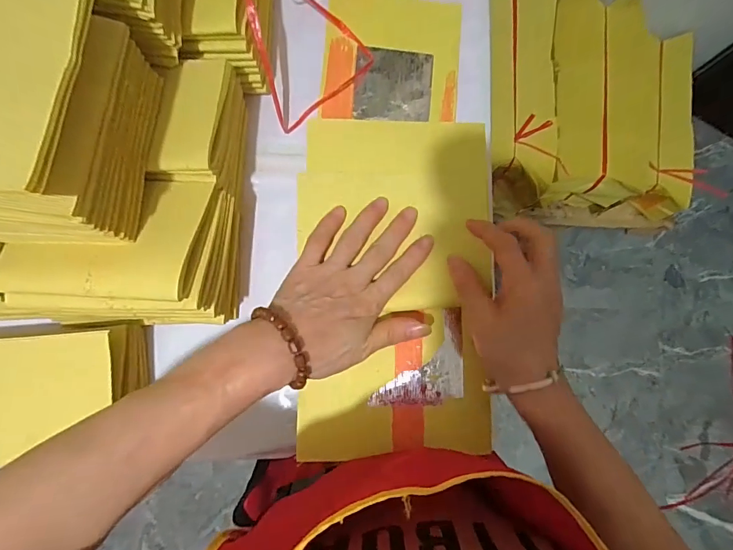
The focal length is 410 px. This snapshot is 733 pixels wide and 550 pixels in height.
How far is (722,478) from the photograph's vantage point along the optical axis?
1.340 meters

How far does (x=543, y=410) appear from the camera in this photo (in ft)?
0.908

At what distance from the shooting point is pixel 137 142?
359 mm

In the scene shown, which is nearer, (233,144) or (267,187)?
(233,144)

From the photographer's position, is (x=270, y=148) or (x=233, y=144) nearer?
(x=233, y=144)

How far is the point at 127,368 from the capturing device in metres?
0.407

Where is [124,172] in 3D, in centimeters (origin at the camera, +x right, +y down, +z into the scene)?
(-19.1, -8.2, 34.5)

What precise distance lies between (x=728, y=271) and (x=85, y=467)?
76.28 inches

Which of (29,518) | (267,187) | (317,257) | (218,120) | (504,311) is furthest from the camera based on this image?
(267,187)

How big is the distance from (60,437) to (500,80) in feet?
3.415

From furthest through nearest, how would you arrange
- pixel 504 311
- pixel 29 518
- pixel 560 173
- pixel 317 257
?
pixel 560 173 > pixel 317 257 > pixel 504 311 > pixel 29 518

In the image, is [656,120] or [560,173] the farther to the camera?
[656,120]

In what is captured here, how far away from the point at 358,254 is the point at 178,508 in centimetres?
133.6

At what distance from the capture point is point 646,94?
112.2 cm

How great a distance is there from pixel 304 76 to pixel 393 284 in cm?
29.4

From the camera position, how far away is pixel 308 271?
12.26 inches

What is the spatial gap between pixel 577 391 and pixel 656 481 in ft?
1.389

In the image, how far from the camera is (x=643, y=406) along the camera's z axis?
1.360 metres

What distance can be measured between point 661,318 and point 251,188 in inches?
59.56

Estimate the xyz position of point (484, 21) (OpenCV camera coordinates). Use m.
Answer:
(0.290, -0.616, 0.982)

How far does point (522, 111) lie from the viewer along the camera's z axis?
3.133ft

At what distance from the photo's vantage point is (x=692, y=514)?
4.333ft

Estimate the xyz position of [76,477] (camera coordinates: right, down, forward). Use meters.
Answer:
(-0.149, 0.105, 0.226)
